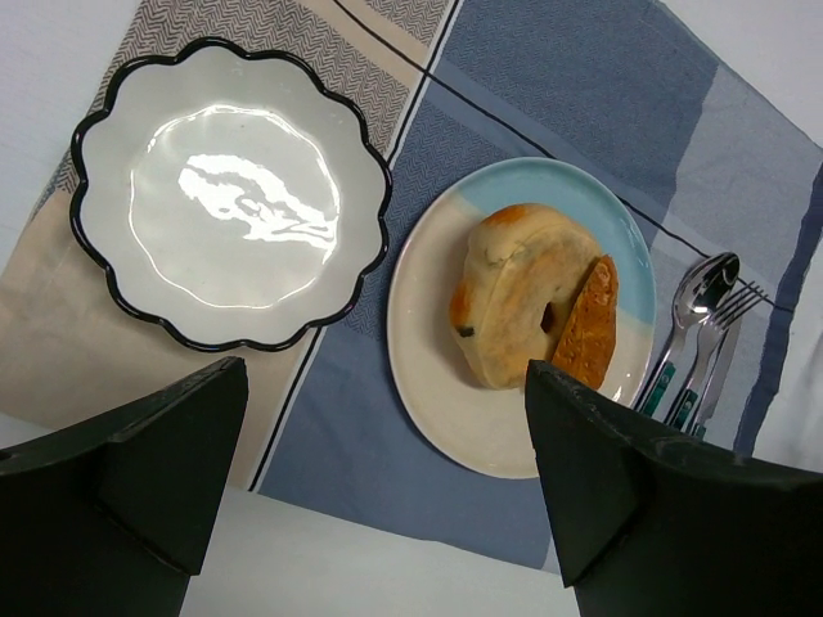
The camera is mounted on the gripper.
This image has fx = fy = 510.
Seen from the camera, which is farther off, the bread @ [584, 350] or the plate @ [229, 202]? bread
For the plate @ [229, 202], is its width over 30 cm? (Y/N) N
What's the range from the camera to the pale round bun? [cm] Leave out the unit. 26.4
